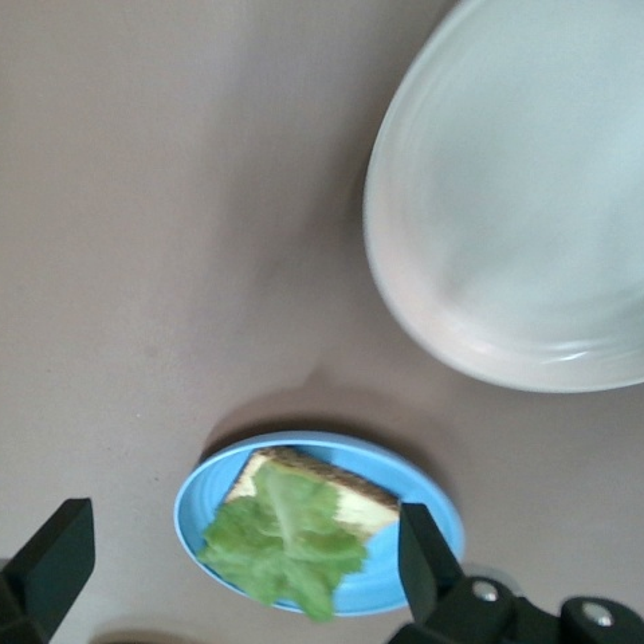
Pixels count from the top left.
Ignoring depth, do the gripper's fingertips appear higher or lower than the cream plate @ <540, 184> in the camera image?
Lower.

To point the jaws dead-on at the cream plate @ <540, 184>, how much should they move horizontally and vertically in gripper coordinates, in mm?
Right 124 millimetres, up 113 millimetres.

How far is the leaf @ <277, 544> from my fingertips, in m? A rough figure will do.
About 0.21 metres.

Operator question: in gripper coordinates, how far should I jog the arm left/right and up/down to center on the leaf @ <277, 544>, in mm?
Right 7 millimetres, down 112 millimetres.

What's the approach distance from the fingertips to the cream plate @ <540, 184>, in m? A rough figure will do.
About 0.08 metres.

